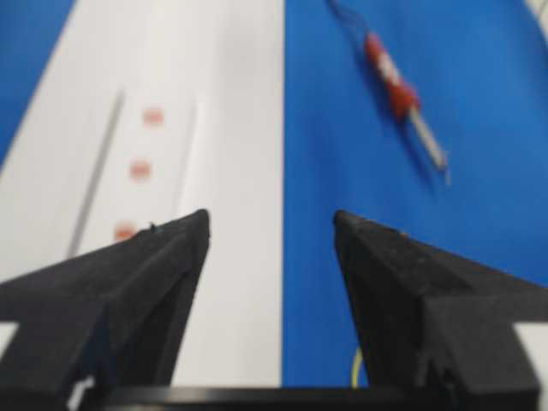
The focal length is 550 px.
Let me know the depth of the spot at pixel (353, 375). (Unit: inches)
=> Approx. 13.2 inches.
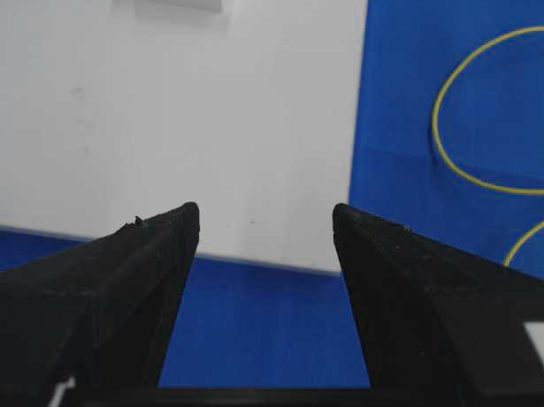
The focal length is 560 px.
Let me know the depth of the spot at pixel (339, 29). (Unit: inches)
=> Approx. 13.2 inches.
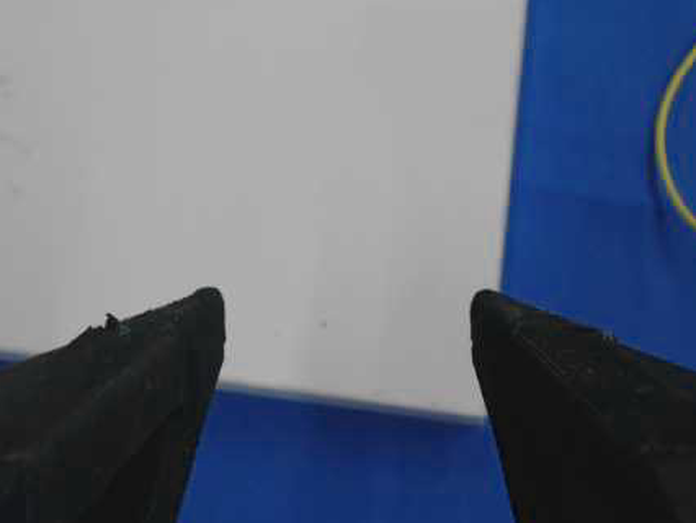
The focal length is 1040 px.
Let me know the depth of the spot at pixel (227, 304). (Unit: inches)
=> Approx. 11.7 inches.
